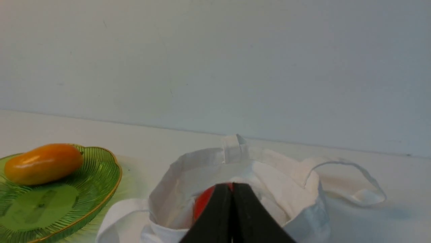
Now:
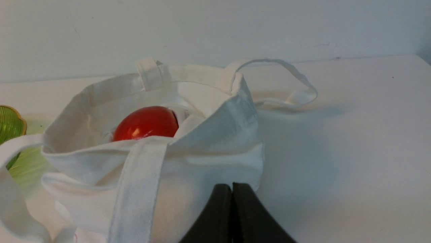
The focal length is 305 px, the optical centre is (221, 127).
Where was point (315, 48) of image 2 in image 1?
[385, 142]
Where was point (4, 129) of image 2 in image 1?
[100, 168]
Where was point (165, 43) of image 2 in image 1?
[243, 114]
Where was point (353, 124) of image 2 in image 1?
[418, 233]
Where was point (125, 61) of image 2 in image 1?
[205, 122]
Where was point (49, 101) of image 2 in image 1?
[136, 146]
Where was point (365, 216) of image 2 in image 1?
out of view
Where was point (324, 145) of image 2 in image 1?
out of view
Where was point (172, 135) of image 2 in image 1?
hidden
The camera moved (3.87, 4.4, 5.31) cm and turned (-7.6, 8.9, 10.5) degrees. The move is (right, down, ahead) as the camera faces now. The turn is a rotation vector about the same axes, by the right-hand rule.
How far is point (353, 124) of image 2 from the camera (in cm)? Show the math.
Same point in image 1: (418, 233)
Lens distortion: small
Without the rotation = (418, 233) rotated by (7.6, -8.9, -10.5) degrees = (363, 154)
Parallax in y = 154 - 124 = 30 px
Pixels from centre = 154 - 127 = 27 px
Depth = (focal length × move down - pixels from centre × move ahead) / parallax = (305 × 4.4 - 27 × 5.31) / 30 = (1342 - 143.37) / 30 = 1198.63 / 30 = 40.0 cm
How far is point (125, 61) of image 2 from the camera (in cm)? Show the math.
Same point in image 1: (205, 122)
Lens distortion: small
Without the rotation = (205, 122) rotated by (7.6, -8.9, -10.5) degrees = (152, 88)
Parallax in x = 152 - 125 = 27 px
Pixels from centre = 152 - 221 = -69 px
Depth = (focal length × move right - pixels from centre × move ahead) / parallax = (305 × 3.87 - (-69) × 5.31) / 27 = (1180.35 - (-366.39)) / 27 = 1546.74 / 27 = 57.3 cm
